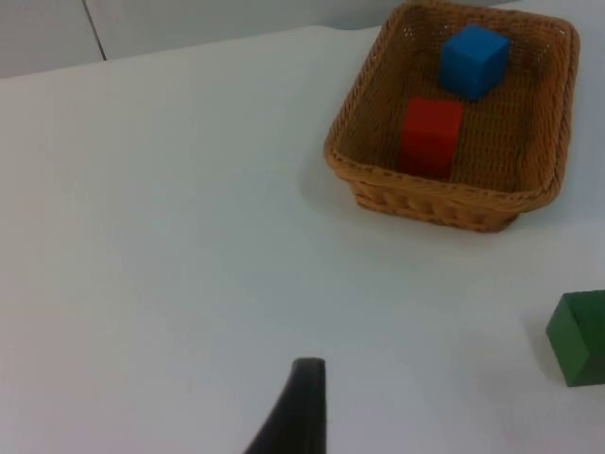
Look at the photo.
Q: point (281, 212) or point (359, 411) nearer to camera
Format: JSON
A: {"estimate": "point (359, 411)"}
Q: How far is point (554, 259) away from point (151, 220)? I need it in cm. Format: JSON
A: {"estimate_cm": 35.9}
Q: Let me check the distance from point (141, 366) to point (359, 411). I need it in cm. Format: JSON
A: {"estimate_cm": 16.9}
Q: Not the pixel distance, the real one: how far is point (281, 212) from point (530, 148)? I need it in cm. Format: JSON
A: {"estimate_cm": 23.8}
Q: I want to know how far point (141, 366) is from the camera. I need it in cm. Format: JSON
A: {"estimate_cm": 44.7}
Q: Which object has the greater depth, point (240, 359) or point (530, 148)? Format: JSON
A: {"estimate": "point (530, 148)"}
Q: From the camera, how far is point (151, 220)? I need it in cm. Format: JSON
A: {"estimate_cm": 54.4}
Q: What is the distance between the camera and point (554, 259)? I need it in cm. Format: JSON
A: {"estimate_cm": 49.2}
